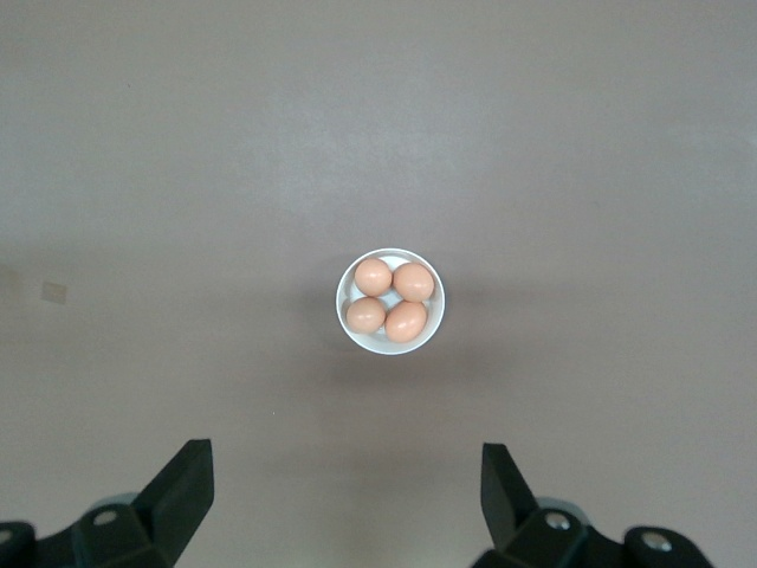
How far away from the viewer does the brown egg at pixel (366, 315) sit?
That's 50.3 cm.
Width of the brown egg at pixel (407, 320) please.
Approximately 4.4 cm.
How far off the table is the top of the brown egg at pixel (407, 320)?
It reaches 5.1 cm.
